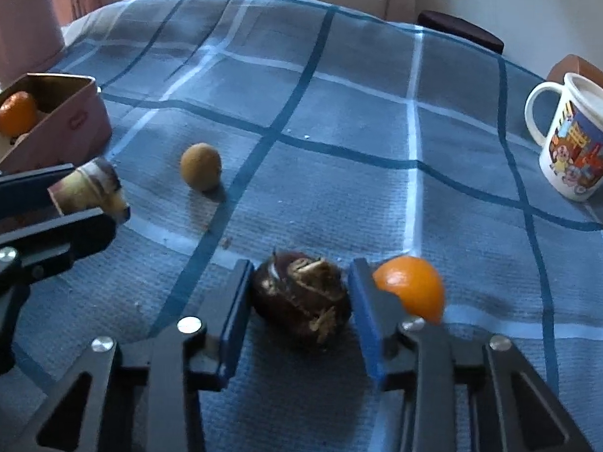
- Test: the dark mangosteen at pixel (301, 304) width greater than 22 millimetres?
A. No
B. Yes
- B.
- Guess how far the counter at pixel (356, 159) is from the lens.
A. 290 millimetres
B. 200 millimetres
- B.
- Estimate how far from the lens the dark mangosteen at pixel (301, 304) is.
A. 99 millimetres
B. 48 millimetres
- A.
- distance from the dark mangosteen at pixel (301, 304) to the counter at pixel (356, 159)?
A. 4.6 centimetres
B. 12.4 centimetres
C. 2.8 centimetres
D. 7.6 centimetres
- B.
